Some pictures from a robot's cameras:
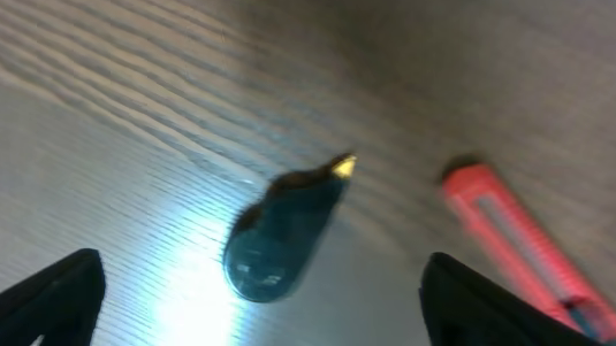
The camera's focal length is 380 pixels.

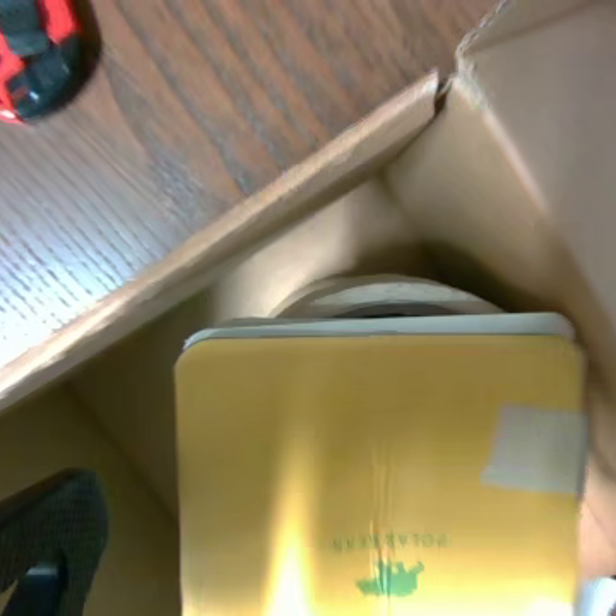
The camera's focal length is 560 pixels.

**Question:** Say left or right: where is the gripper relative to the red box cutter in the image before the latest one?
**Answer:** Left

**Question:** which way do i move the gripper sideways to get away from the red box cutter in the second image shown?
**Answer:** Right

